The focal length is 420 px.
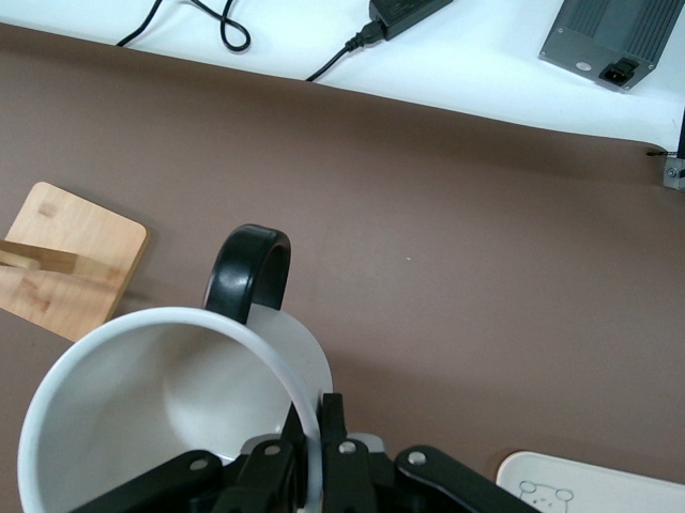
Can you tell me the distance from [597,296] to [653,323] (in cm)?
7.1

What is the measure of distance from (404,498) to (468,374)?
40.2 cm

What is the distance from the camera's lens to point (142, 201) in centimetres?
51.6

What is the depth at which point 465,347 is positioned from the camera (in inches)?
19.07

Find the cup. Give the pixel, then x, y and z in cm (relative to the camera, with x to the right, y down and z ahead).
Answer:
(161, 406), at (-8.0, 6.3, 17.9)

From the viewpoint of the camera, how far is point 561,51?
20.15 inches

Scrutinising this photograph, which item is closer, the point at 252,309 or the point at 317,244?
the point at 252,309

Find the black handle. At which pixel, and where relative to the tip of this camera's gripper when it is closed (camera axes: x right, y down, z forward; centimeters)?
(247, 269), offset (-2.3, -5.9, -2.3)

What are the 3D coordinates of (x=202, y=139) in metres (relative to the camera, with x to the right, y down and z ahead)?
(-0.181, -0.154, 0.524)

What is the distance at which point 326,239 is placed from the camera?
19.84 inches

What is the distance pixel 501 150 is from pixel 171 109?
421 millimetres

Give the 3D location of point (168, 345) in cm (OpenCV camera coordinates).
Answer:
(-7.2, 3.4, 16.8)

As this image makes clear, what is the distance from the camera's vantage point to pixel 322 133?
1.712 ft

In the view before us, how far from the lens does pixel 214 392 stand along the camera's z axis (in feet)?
0.614

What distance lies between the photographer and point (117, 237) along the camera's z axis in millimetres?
504

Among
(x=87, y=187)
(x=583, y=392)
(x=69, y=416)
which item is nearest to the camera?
(x=69, y=416)

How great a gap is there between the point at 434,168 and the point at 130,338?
441 millimetres

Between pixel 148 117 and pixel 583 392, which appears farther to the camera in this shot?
pixel 148 117

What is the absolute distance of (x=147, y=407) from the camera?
0.172 metres
